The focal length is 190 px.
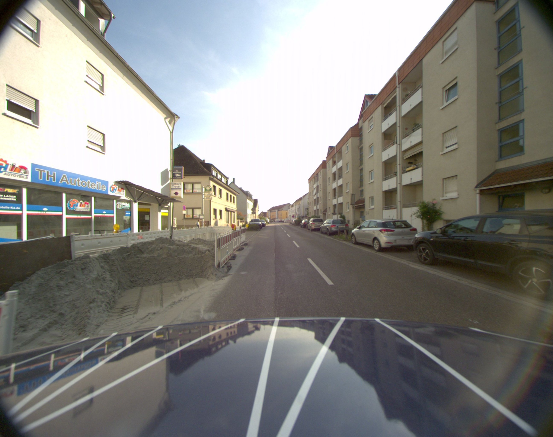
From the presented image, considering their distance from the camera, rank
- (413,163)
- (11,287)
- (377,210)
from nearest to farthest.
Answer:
(11,287)
(413,163)
(377,210)

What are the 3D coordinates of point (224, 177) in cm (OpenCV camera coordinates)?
(-951, -787, 3516)

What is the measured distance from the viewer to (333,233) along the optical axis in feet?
54.7

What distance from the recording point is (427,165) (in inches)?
509

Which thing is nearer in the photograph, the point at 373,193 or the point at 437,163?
the point at 437,163

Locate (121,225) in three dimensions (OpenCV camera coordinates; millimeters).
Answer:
(-9456, 258, 11802)

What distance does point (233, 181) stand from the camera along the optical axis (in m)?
54.8

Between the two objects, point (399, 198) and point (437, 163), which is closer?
point (437, 163)

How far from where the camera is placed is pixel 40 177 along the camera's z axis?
6360mm

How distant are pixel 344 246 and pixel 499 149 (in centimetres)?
895

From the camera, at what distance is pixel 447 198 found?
1139 centimetres

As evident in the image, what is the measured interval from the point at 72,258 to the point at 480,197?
1593 centimetres

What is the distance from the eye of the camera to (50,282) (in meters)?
3.31

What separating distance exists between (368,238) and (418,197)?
9524mm

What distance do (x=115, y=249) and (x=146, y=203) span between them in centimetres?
755

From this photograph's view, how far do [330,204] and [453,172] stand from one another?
24692 millimetres

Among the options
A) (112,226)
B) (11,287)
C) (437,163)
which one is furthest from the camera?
(437,163)

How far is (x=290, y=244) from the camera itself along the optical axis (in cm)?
1225

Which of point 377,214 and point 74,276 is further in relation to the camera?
point 377,214

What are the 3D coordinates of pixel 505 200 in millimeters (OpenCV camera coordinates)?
(11673, -1059, 9961)

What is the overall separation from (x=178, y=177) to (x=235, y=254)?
8.60 metres

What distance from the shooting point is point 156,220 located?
12997 millimetres

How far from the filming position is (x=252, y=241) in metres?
15.0
